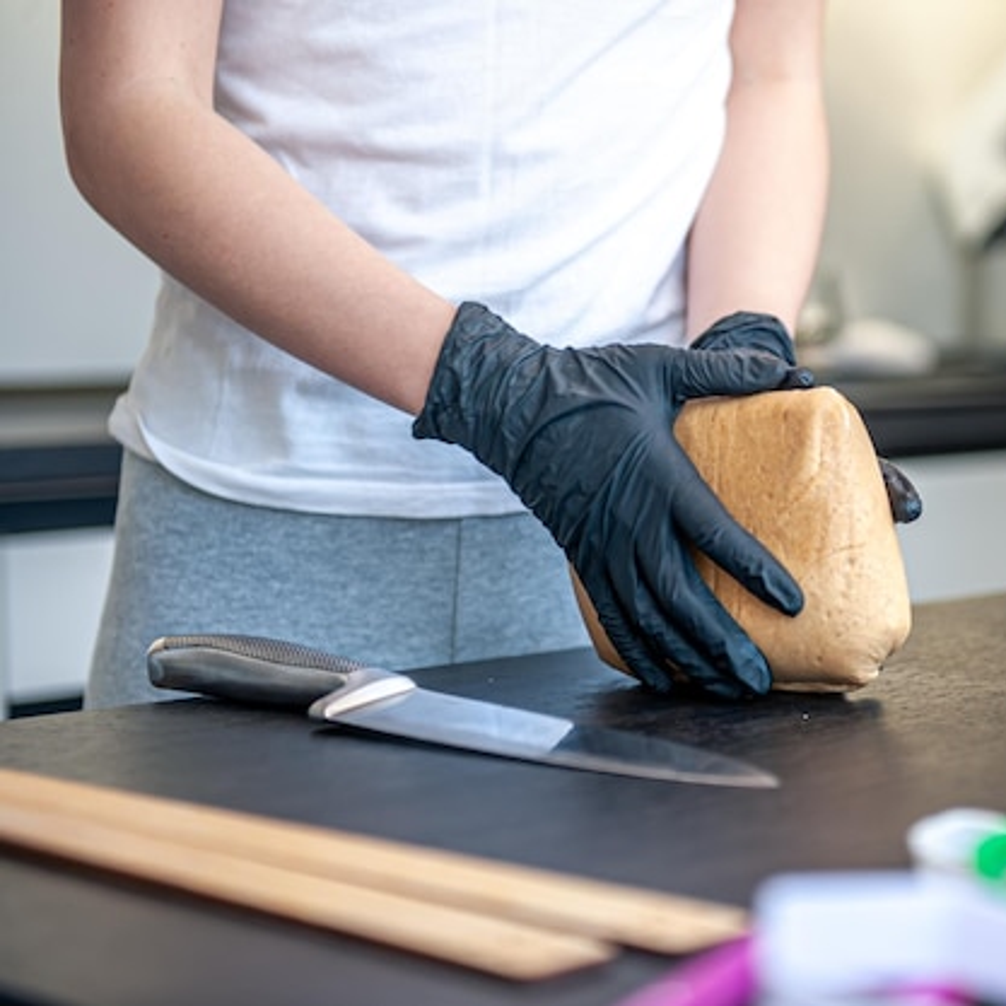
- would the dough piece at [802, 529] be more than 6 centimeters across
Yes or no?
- Yes.
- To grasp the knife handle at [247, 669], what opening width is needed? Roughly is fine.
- 3 centimeters.
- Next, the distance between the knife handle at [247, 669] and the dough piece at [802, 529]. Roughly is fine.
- 24 centimeters.
